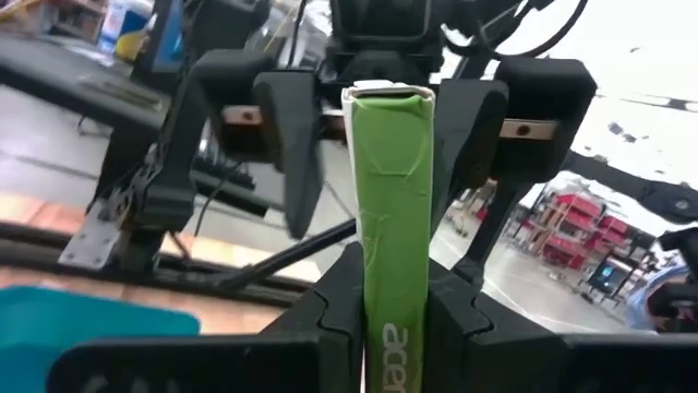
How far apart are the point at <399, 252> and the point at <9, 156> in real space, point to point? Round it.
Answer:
2.46 m.
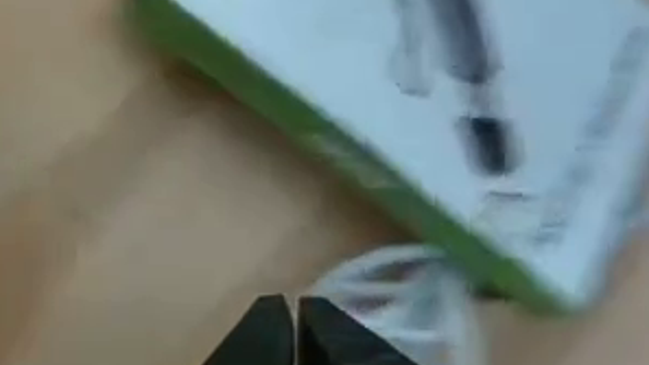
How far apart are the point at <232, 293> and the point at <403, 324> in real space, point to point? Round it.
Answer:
0.04 m.
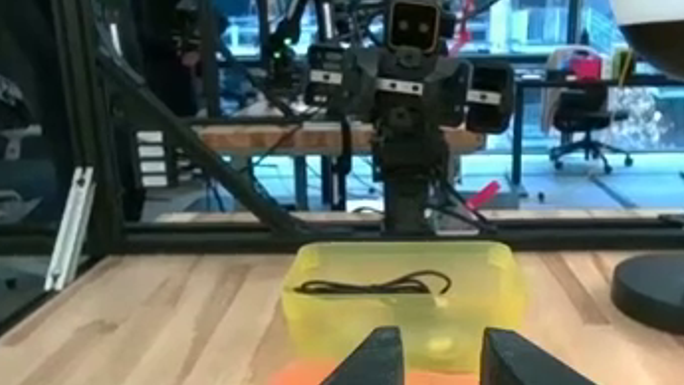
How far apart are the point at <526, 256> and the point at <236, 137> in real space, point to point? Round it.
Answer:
1.20 m.
